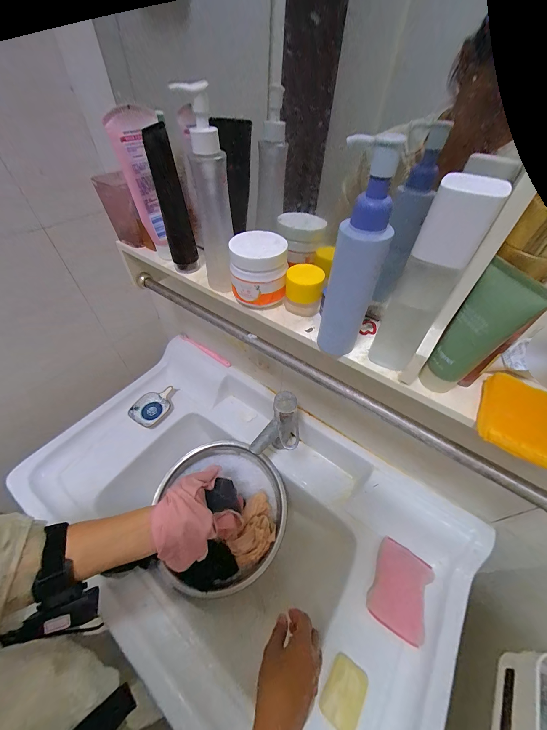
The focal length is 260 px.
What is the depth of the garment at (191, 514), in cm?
42.5
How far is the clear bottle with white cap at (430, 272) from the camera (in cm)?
21.9
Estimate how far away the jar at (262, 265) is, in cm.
32.9
